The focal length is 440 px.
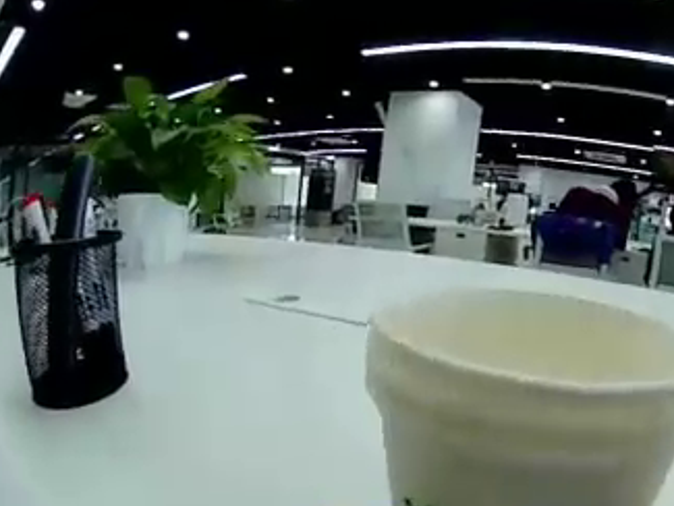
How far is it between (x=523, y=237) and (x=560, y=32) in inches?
78.21

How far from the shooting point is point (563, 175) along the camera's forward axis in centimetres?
484.9

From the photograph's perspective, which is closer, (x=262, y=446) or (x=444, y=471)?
(x=444, y=471)

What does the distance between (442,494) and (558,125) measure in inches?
228.15

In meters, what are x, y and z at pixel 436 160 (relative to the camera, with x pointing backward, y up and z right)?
(-5.011, 1.095, 1.114)

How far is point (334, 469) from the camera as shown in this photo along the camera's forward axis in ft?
0.611

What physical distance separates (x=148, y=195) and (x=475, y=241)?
2.666 metres

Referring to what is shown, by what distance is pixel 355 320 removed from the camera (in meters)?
0.439

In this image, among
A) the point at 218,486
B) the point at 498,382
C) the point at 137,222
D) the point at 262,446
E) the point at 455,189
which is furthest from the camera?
the point at 455,189

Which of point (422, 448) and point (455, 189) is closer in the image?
point (422, 448)

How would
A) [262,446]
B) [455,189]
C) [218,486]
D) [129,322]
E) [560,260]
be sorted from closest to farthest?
[218,486], [262,446], [129,322], [560,260], [455,189]

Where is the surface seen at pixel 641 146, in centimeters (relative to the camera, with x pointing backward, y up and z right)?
(-447.1, 153.4, 366.6)

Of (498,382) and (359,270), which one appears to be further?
(359,270)

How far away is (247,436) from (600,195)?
2.587m

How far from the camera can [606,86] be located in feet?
13.370

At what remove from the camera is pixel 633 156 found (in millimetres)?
4447

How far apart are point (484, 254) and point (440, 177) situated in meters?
2.180

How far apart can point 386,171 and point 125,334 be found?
4909mm

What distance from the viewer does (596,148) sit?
467.1 cm

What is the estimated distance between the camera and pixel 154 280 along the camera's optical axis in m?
0.641

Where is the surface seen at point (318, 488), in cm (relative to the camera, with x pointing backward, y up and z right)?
(-17.1, -9.8, -1.4)

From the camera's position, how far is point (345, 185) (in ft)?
18.356

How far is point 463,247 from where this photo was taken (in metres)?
3.073
